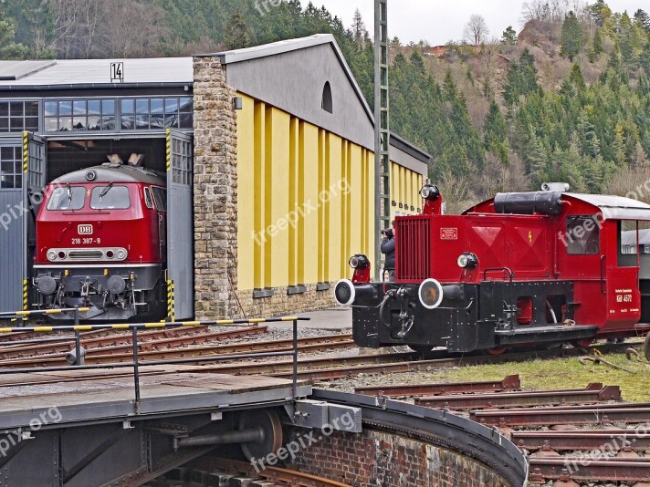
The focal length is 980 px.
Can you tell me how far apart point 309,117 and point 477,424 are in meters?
21.1

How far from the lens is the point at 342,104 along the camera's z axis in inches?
1309

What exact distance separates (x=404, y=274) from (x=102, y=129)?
10.9 metres

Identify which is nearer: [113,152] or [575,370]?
[575,370]

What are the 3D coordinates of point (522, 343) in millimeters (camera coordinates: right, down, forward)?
(2888, 1461, 14372)

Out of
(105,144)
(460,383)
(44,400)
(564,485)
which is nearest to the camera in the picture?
(564,485)

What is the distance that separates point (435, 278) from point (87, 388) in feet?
18.6

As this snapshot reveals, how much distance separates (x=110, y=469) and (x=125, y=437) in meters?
0.34

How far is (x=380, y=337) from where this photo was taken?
1412cm

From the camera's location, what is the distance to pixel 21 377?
11.5 m

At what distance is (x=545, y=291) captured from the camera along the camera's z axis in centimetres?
1473

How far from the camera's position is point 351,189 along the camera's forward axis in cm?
3441

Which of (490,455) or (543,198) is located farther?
(543,198)

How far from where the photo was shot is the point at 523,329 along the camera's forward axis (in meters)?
14.1

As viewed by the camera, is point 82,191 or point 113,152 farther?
point 113,152

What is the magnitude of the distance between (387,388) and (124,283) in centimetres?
992

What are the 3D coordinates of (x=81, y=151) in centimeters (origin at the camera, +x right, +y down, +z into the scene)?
(-621, -234, 2512)

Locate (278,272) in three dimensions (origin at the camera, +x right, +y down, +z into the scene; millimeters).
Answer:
(-1246, 777, 26595)

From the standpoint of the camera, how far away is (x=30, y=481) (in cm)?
894

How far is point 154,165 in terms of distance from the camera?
2497 centimetres

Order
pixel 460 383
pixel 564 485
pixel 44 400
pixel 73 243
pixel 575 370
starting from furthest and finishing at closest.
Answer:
pixel 73 243
pixel 575 370
pixel 460 383
pixel 44 400
pixel 564 485

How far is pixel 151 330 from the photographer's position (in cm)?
2041

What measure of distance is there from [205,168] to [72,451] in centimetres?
1387
